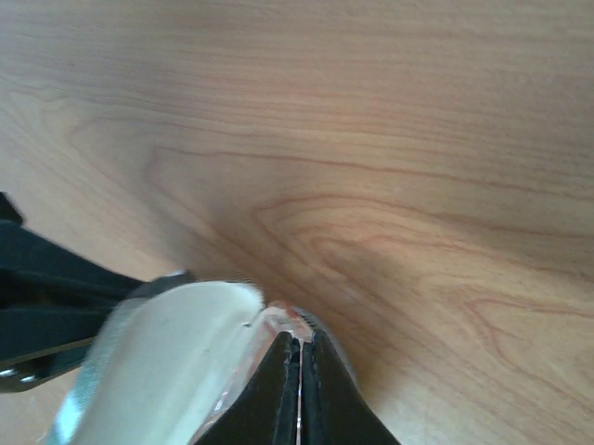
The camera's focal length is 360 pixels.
Pixel x=321, y=292 lies at roughly 15.4 cm from the camera.
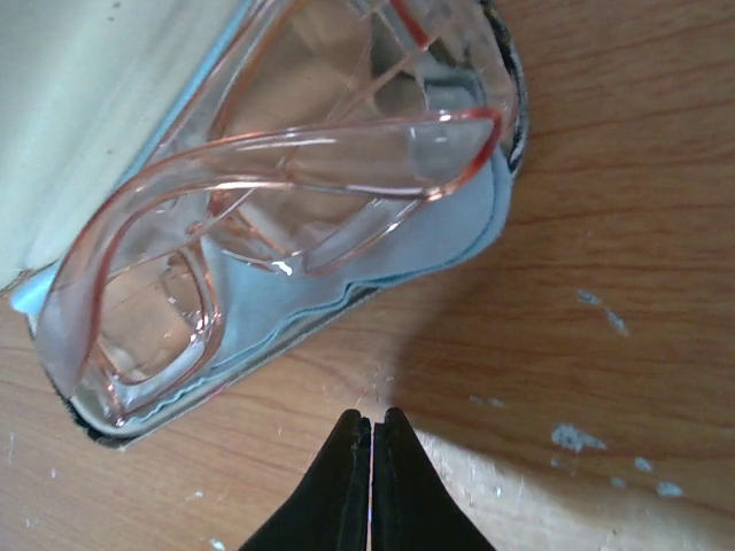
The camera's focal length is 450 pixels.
Pixel x=636, y=200 lies at roughly 7.2 cm from the camera.
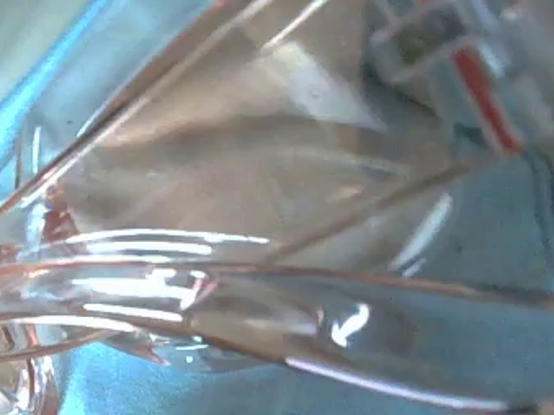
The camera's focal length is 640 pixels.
Pixel x=193, y=376 lies at roughly 8.0 cm from the camera.
